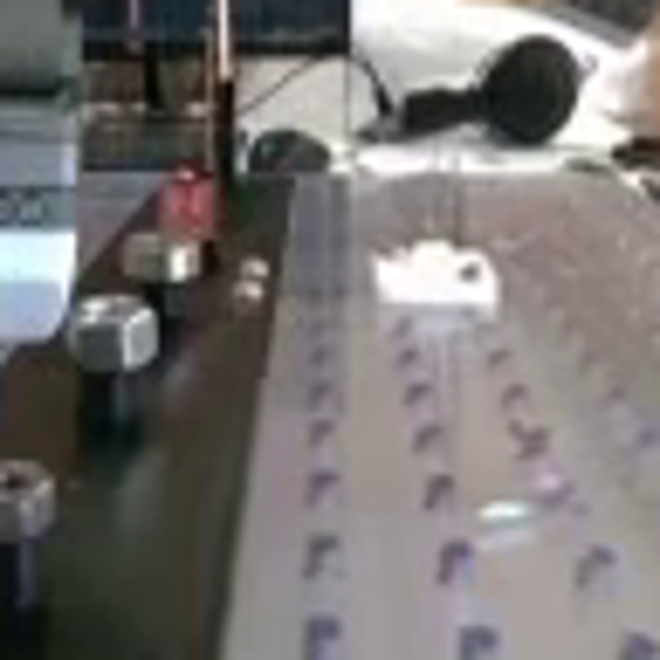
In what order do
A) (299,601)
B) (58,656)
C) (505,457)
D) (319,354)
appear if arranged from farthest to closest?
(319,354), (505,457), (299,601), (58,656)

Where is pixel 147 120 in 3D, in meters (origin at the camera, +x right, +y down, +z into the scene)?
(-0.238, -0.207, 1.206)

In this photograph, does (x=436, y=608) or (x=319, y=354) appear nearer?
(x=436, y=608)

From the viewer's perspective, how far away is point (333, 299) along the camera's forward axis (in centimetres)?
32.4

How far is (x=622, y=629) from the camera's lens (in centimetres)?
16.5

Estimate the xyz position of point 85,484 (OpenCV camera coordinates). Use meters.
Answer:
(-0.048, 0.023, 0.181)

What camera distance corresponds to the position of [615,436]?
23.2cm

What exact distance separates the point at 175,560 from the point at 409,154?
3.139ft

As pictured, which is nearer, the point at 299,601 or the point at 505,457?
the point at 299,601

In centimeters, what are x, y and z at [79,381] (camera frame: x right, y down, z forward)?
(-5.9, 0.9, 21.5)

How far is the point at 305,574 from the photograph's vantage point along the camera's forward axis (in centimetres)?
17.4

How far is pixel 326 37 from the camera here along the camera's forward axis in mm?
1148

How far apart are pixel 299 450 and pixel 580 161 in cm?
86.4

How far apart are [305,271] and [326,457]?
0.145 m

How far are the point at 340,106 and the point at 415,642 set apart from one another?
1.110 metres

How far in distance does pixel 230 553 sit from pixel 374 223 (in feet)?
0.903

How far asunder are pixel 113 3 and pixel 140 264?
38.56 inches

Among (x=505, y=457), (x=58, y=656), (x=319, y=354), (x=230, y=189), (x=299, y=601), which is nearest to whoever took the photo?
(x=58, y=656)

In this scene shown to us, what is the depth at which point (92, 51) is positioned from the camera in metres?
1.185

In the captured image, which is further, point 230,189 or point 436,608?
point 230,189

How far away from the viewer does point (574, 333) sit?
0.982 ft

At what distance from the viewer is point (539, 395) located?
25.3 centimetres

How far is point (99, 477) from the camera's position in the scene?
18.5 centimetres
